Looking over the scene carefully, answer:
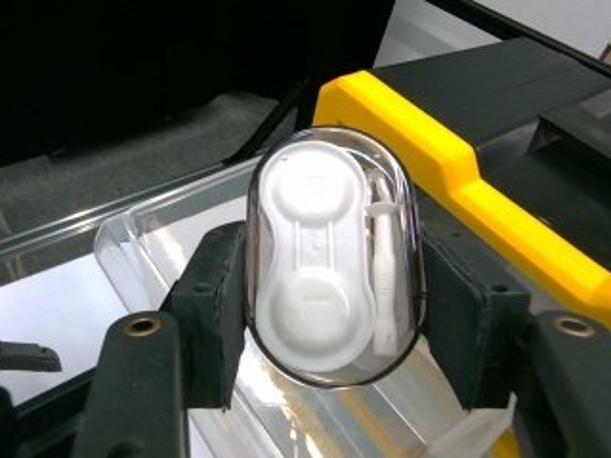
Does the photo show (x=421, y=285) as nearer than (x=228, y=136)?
Yes

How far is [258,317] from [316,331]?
13 mm

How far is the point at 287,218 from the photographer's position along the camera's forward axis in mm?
88

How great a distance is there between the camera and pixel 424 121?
0.508ft

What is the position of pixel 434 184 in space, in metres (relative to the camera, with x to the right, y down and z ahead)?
(0.045, -0.016, 0.146)

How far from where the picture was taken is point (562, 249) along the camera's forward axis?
0.129 metres

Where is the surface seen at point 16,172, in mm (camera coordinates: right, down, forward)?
(-963, -187, 1348)

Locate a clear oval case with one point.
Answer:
(321, 237)

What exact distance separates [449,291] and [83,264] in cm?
45.7

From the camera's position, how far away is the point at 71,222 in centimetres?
126.0

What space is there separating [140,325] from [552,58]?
9.75 inches

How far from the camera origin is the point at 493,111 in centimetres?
16.8

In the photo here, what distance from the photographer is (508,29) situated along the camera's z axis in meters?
0.952

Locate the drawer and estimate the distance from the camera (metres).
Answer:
(167, 250), 0.148 metres

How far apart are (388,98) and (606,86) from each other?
0.429 feet

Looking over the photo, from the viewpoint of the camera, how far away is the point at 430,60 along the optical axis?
0.632 ft

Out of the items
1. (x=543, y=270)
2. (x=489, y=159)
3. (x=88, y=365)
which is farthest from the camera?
(x=88, y=365)

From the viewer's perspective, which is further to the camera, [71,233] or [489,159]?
[71,233]

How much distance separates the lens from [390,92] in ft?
0.540
